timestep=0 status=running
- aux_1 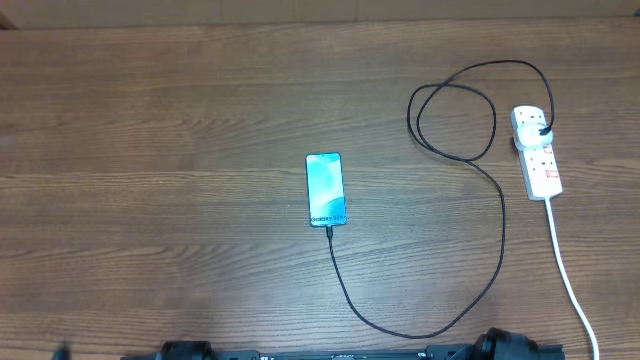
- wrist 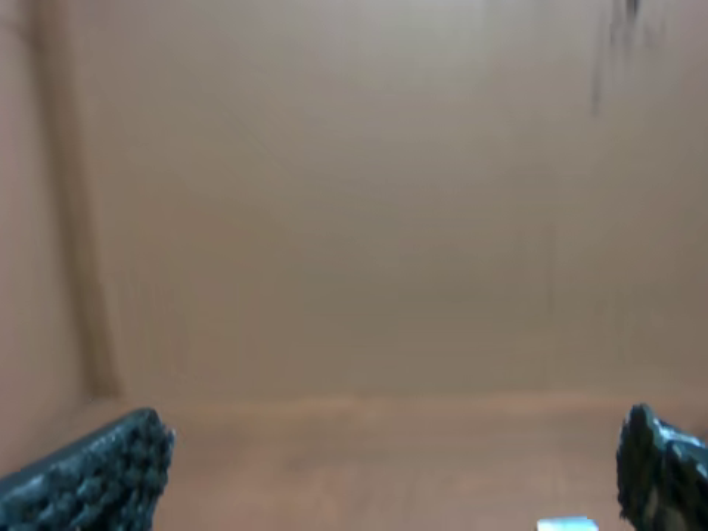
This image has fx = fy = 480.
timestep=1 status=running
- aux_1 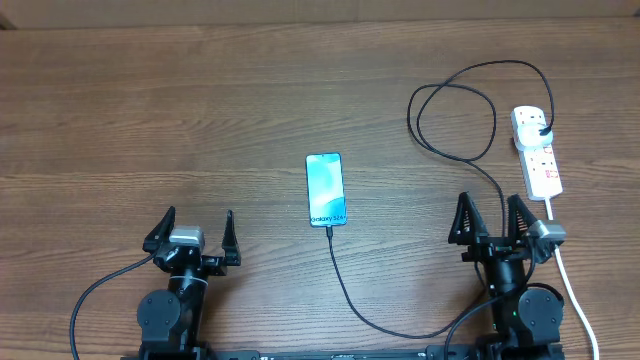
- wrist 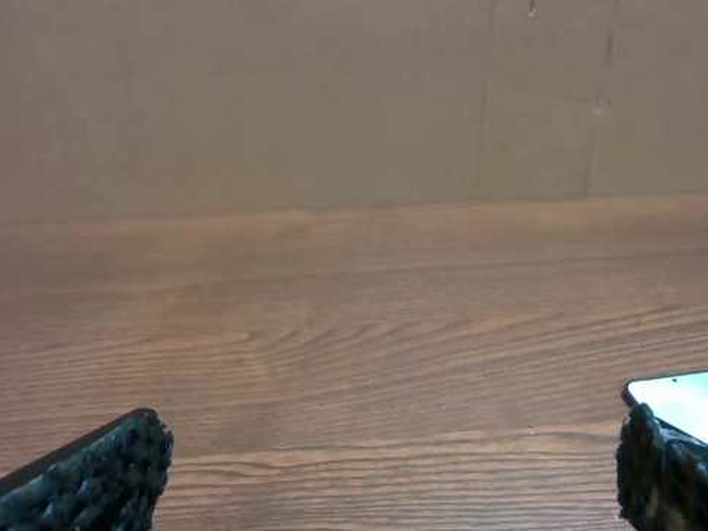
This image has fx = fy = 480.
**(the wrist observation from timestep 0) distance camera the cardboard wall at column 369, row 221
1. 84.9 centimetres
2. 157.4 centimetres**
1.

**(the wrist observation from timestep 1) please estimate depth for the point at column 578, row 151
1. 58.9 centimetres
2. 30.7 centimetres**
1.

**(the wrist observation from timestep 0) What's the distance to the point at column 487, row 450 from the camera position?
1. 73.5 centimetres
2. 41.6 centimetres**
1.

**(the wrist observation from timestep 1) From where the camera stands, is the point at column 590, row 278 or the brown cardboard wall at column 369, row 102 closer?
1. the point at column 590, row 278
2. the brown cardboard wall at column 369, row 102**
1.

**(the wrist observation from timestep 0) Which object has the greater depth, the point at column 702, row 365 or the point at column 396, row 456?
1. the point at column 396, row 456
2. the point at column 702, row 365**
2.

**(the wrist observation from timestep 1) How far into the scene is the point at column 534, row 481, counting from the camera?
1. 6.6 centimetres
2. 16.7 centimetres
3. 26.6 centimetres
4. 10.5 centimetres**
3.

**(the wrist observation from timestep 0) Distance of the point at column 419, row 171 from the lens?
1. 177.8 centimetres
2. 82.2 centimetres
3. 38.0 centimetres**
2.

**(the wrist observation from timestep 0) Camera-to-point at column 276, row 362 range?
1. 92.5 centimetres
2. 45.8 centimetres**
1.

